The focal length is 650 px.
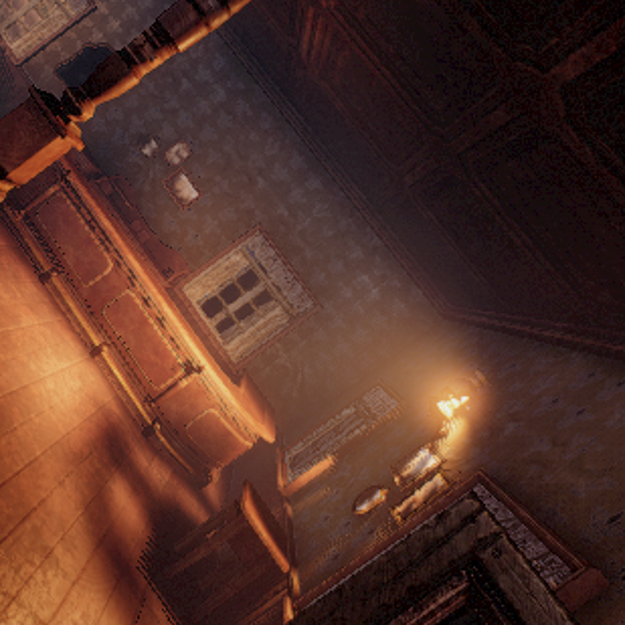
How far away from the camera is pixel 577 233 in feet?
16.0

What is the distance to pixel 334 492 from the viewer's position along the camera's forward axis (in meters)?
6.62

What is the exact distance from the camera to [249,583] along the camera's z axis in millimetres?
5499

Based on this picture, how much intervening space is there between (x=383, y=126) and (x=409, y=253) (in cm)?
345

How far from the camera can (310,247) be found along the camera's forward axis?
9.95 meters

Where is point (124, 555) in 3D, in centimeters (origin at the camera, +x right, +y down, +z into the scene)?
(-141, 175, 495)

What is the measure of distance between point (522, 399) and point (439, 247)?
2.87 m

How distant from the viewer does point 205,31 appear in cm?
342

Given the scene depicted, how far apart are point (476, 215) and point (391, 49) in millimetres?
1879

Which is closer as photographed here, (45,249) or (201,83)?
(45,249)

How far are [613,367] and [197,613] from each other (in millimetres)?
3640

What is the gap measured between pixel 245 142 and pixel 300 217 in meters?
1.44

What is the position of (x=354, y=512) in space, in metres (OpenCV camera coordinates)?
(0.28, 1.56, 5.79)

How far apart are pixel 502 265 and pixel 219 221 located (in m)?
4.52

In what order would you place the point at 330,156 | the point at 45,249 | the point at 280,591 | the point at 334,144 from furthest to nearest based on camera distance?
the point at 330,156 > the point at 334,144 > the point at 45,249 > the point at 280,591

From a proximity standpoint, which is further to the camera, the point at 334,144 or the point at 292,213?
the point at 292,213

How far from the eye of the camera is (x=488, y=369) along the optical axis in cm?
699

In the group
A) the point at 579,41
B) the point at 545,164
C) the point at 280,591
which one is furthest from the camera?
the point at 280,591

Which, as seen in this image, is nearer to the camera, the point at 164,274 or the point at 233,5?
the point at 233,5

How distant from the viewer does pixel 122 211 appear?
9.60 meters

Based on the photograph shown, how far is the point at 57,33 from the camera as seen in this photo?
9.37 meters

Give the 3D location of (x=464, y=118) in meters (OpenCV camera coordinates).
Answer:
(1.11, -1.48, 4.99)

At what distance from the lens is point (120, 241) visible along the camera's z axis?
6886 millimetres
